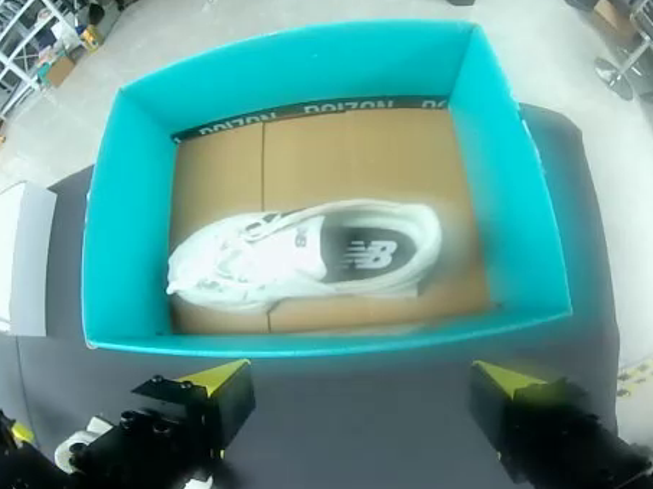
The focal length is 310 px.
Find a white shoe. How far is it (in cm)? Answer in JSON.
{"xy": [248, 263], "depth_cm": 24.9}
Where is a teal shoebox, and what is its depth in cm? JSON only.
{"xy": [353, 64], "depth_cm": 28.2}
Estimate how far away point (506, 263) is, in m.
0.287
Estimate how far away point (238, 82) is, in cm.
28.2
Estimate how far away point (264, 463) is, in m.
0.306
